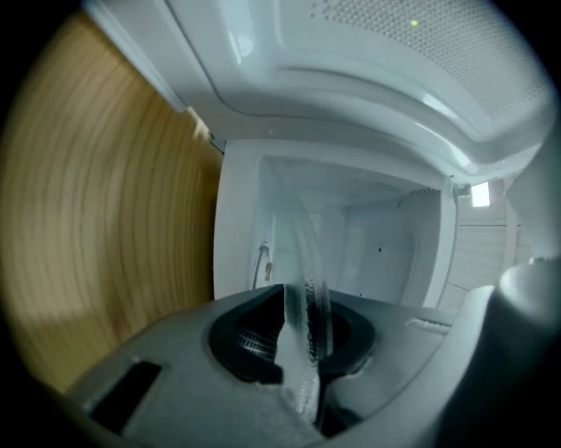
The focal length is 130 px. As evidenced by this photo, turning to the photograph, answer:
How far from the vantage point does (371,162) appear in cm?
7.5

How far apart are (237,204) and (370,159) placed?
93 millimetres

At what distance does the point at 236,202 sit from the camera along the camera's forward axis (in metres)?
0.080

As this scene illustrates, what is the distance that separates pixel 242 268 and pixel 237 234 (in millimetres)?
22

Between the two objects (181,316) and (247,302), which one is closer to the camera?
(181,316)

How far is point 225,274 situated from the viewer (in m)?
0.082

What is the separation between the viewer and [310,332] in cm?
7.6

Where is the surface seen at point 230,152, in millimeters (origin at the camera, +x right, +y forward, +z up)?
(-34, 79, 47)

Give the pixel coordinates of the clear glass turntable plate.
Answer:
[302, 290]

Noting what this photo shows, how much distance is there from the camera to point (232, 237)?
0.081 m

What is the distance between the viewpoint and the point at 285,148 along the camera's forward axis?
0.252 feet

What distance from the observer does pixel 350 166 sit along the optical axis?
0.077 meters

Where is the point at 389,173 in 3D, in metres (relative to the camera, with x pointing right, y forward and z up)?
(0.077, 0.076, 0.036)

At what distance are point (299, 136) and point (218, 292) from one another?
0.115 metres

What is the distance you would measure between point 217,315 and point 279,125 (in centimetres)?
10.8

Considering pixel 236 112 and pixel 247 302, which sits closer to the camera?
pixel 236 112

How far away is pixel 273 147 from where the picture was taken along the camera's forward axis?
0.253 feet
